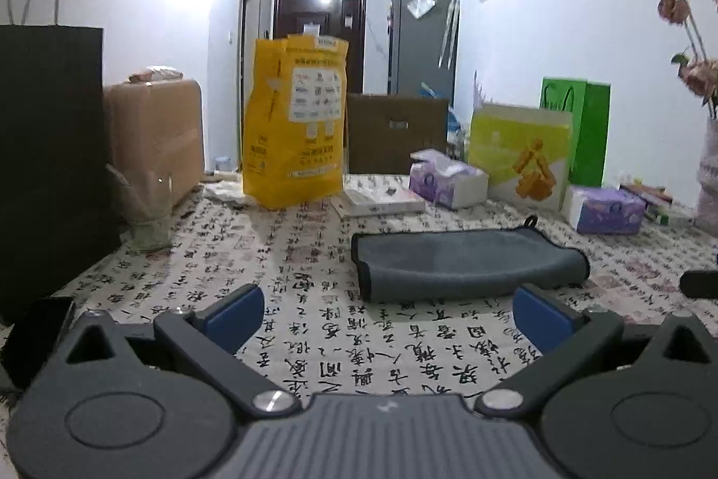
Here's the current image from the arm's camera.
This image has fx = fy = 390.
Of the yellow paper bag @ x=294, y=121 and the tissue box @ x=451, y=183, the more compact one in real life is the tissue box.
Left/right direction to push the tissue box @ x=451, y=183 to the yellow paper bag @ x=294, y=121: left.
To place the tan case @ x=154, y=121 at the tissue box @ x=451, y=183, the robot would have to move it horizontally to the right in the image.
